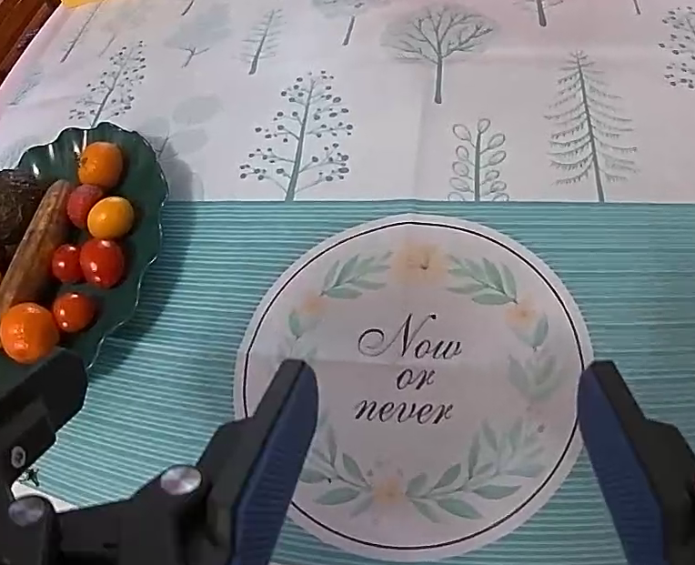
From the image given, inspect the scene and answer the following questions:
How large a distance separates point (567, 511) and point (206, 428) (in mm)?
206

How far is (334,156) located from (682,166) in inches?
9.63

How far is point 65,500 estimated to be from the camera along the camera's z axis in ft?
1.04

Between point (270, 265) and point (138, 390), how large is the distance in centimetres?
12.1

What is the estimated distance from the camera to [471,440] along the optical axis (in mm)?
280

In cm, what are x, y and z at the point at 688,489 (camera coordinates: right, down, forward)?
(5.0, 3.4, 7.0)

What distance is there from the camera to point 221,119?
0.44m

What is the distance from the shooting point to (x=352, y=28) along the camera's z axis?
45.4 centimetres

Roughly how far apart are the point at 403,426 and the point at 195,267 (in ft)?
0.58

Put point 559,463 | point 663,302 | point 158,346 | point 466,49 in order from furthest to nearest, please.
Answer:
point 466,49, point 158,346, point 663,302, point 559,463

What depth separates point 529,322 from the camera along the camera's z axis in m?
0.30

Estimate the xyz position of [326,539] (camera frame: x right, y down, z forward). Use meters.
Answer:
(-0.016, 0.137, 0.274)

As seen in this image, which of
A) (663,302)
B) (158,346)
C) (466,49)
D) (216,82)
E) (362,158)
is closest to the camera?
(663,302)

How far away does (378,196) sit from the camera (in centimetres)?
36.4

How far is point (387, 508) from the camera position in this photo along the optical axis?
0.28 m

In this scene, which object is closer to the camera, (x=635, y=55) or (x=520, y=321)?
(x=520, y=321)

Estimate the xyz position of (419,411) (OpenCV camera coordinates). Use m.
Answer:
(0.038, 0.070, 0.294)

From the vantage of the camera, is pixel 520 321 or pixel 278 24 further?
pixel 278 24

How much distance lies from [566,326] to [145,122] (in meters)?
0.38

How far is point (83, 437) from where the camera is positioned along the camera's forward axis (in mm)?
335

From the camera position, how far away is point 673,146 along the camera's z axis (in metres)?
0.33

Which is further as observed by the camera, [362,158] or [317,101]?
[317,101]

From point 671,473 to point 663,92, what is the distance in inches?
14.67
